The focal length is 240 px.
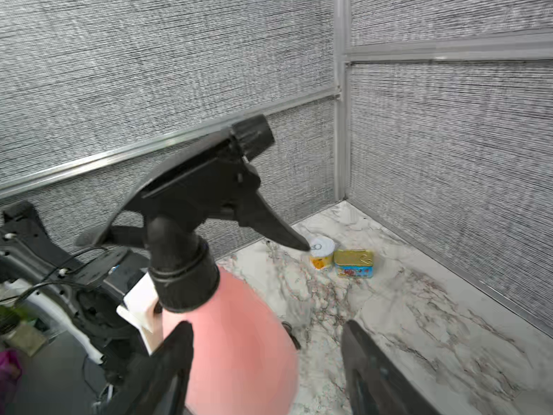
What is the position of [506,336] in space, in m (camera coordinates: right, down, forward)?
(0.457, 0.240, 0.496)

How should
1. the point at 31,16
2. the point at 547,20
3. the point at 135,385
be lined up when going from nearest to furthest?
the point at 135,385 → the point at 547,20 → the point at 31,16

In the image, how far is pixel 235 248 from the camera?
873 mm

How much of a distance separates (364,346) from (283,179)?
78.8 centimetres

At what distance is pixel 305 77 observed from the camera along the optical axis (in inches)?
29.03

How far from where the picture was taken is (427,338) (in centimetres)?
51.5

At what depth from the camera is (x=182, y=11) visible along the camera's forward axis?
0.538m

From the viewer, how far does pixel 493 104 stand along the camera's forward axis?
1.531 feet

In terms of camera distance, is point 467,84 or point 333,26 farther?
point 333,26

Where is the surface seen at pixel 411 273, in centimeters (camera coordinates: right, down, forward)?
(35.5, 16.2, 64.6)

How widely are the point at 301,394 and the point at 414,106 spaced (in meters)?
0.660

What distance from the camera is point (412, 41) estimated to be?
0.540m

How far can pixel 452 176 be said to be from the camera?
1.910ft

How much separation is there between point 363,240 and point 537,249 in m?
0.371

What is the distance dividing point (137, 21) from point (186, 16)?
0.361 ft

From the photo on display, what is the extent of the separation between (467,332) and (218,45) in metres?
0.838

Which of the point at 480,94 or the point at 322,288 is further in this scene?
the point at 322,288

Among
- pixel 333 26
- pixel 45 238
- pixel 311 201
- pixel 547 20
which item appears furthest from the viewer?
pixel 311 201

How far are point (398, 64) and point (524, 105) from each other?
0.895ft

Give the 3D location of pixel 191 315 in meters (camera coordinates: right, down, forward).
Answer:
(-0.050, 0.059, 0.139)

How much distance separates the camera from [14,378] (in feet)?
1.782

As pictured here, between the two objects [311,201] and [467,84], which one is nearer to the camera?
[467,84]

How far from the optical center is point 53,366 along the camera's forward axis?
0.565 m
